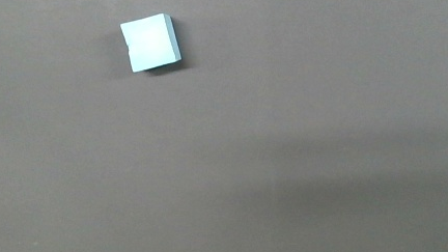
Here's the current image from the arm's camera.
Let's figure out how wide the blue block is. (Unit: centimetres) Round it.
6

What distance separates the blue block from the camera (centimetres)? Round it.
52

